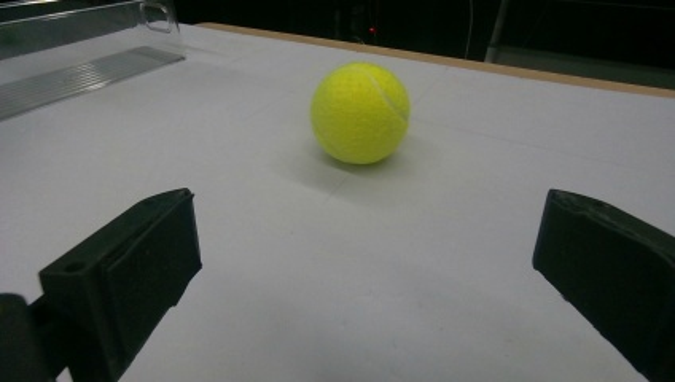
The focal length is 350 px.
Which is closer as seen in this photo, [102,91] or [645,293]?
[645,293]

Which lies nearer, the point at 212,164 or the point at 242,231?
the point at 242,231

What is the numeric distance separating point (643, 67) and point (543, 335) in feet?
4.885

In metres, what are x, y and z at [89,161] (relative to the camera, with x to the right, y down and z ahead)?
(-0.180, -0.021, 0.251)

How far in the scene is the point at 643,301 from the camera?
6.6 cm

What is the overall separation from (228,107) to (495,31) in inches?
55.13

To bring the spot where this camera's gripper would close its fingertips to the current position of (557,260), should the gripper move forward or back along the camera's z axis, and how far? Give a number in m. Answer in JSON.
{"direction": "back", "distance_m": 0.028}

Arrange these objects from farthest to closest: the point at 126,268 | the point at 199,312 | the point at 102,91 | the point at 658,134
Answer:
the point at 102,91
the point at 658,134
the point at 199,312
the point at 126,268

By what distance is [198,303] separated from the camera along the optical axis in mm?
158

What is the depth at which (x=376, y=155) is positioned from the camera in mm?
220

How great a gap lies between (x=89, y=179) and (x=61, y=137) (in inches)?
3.13

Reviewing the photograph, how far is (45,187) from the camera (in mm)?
227

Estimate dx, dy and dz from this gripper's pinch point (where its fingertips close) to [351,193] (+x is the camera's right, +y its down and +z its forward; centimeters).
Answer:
(0.0, -0.5, 10.8)

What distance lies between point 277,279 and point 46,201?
16.5 cm

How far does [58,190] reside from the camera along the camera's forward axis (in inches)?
8.83

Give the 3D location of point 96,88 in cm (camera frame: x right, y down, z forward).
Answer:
(-25.0, -10.7, 35.7)

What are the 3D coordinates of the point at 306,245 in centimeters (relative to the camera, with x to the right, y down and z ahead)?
(-1.6, 3.0, 18.6)

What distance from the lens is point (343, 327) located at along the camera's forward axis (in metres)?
0.149

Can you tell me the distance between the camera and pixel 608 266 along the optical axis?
72 mm

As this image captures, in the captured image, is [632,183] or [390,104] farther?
[632,183]

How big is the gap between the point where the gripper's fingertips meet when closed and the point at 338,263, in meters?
0.072

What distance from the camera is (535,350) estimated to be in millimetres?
140

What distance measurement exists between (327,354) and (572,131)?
269 millimetres

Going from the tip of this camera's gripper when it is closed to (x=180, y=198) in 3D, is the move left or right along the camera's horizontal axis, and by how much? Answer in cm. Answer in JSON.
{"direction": "left", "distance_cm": 4.5}

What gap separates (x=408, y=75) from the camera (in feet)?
1.248

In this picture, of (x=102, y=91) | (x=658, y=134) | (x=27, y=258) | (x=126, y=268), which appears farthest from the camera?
(x=102, y=91)

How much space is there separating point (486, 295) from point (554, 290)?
0.108 ft
